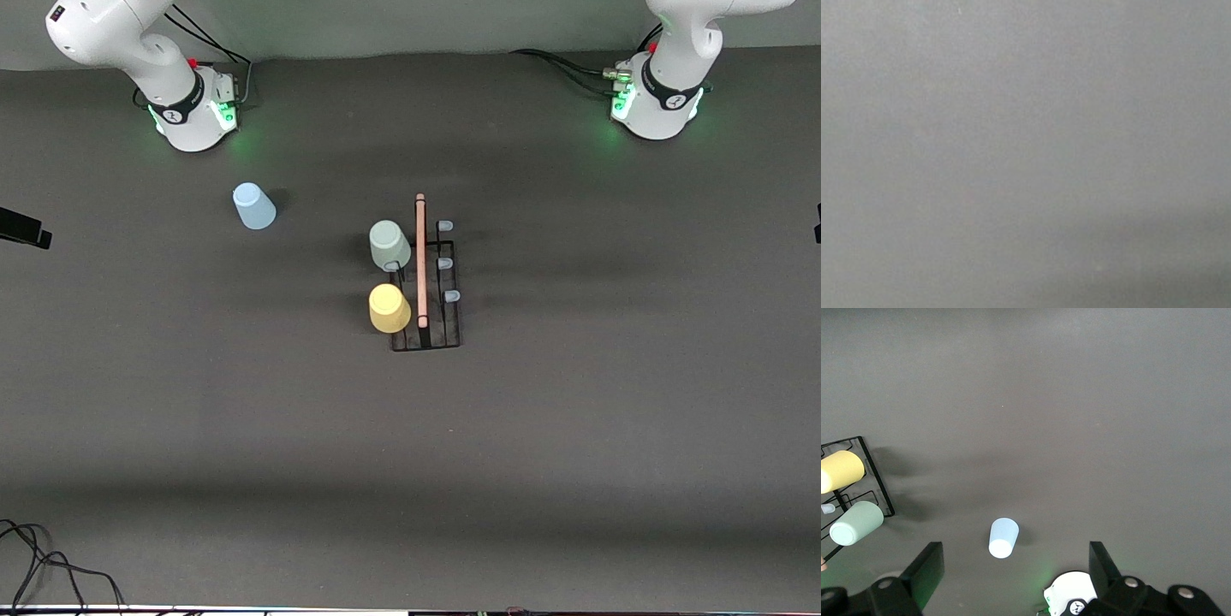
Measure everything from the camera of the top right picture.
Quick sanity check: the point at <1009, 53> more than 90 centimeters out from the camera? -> No
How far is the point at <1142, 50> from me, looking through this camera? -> 56.7 centimeters
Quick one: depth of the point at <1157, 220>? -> 58.8 centimeters
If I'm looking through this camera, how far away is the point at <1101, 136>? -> 57.9 centimeters
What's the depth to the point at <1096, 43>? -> 56.8 centimeters
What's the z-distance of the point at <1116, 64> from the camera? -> 57.0 centimeters
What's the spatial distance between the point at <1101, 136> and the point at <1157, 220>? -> 11.1 centimeters
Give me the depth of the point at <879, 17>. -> 57.1 centimeters
